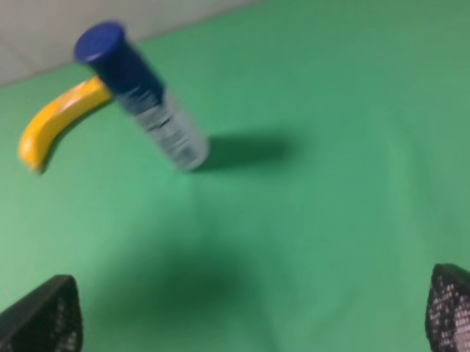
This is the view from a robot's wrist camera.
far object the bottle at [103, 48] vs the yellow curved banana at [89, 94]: yellow curved banana
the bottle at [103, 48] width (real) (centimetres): 4.0
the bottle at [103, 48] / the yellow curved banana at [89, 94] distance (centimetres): 25.5
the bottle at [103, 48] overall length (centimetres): 17.0
